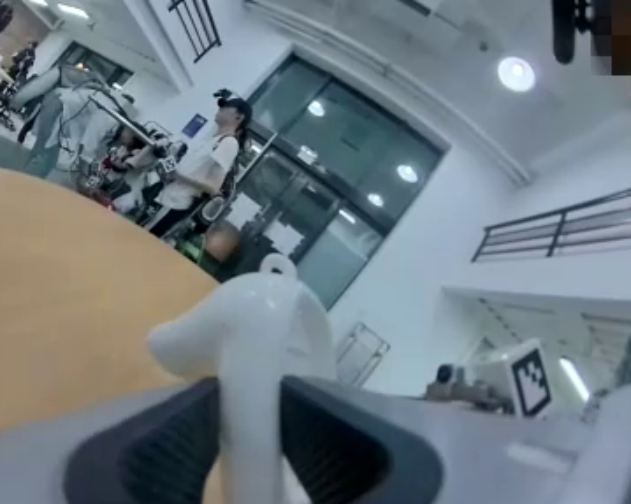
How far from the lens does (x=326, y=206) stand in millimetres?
3922

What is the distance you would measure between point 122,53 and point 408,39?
438.4 cm

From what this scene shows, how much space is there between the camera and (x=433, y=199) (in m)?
3.860

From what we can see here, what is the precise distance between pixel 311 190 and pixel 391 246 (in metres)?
1.360

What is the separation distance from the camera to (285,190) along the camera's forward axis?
12.580 feet

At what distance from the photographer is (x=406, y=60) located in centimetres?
344.9

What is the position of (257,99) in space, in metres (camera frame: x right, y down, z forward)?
(-0.796, -2.420, 3.779)

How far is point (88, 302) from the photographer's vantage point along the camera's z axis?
226 mm

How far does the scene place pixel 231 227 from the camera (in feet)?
12.071

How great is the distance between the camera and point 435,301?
3.806 m

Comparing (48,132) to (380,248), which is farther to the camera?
(380,248)

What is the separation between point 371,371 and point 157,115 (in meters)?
4.865

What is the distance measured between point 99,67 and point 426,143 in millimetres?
5684

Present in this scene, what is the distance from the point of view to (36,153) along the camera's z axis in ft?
3.243

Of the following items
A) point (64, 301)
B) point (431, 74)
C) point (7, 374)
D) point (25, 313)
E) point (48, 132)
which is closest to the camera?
point (7, 374)

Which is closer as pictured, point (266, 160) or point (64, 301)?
point (64, 301)

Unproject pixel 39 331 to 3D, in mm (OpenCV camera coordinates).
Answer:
(-230, 73, 142)

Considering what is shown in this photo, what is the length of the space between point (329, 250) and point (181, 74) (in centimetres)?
343.9

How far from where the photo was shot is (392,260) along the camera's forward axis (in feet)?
12.390

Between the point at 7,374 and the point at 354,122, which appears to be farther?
the point at 354,122

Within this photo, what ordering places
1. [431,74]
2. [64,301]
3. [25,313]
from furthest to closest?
[431,74] → [64,301] → [25,313]

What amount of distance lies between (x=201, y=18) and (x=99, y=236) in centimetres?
428.7

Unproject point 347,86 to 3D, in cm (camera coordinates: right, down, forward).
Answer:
(62.2, -261.1, 398.1)
